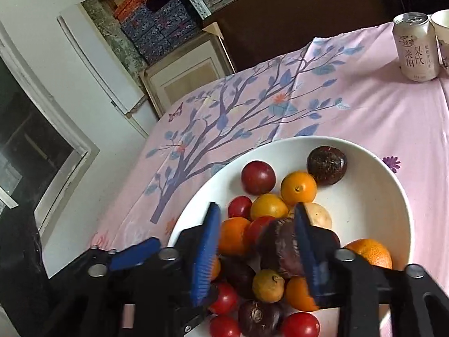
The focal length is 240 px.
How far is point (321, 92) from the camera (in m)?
0.38
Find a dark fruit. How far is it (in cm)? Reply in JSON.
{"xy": [327, 162], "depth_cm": 23.5}
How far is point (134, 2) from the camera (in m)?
1.18
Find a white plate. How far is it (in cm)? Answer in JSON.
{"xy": [368, 203], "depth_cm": 20.5}
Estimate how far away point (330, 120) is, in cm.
32.9
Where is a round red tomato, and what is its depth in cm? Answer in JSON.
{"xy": [226, 301], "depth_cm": 17.4}
